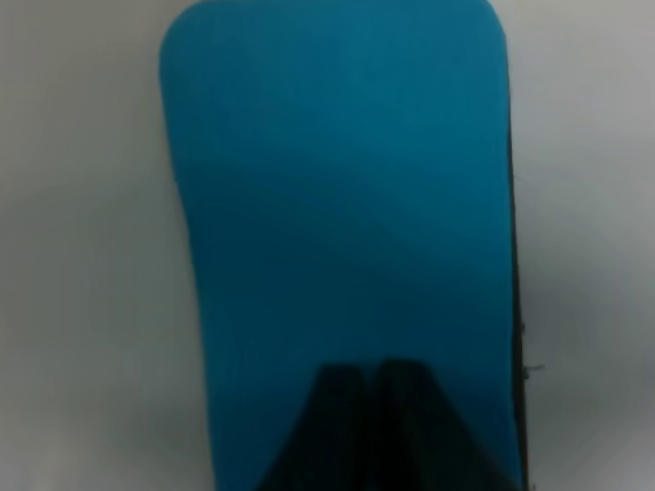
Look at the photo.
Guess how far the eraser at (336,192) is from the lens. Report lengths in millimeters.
~120 millimeters
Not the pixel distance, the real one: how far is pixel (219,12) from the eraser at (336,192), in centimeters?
~3.1 centimeters
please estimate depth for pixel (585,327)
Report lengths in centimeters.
~11.9 centimeters
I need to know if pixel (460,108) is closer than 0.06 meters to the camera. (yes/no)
No
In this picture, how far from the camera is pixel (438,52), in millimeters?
~116 millimeters
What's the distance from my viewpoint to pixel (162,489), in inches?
~5.4 inches
